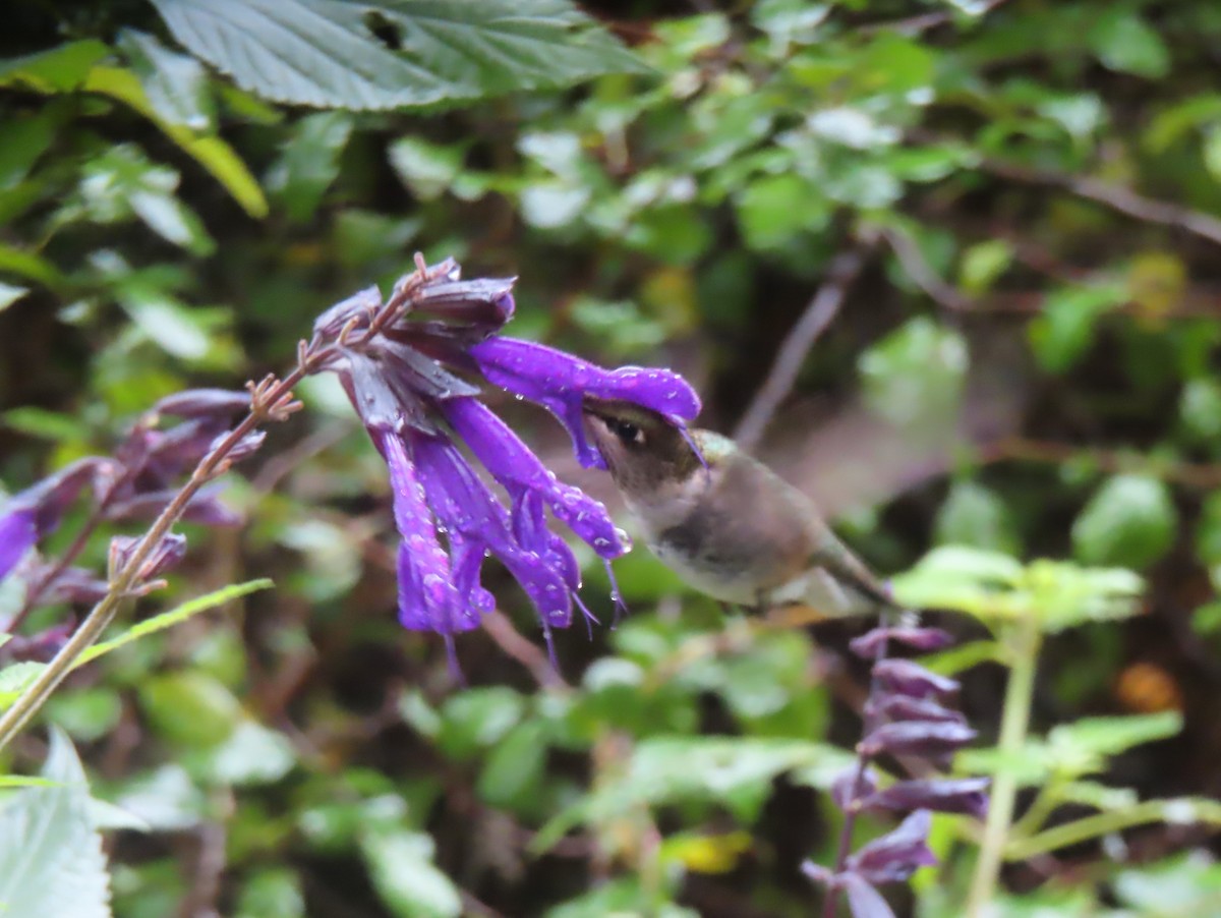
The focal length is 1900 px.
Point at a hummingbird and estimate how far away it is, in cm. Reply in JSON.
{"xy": [727, 516], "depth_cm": 36.0}
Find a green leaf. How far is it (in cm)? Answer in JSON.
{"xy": [690, 778], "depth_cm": 46.2}
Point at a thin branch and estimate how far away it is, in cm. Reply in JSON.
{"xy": [802, 343], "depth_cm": 56.0}
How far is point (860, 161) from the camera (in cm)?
47.9
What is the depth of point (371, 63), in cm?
31.9
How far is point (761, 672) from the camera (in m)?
0.531
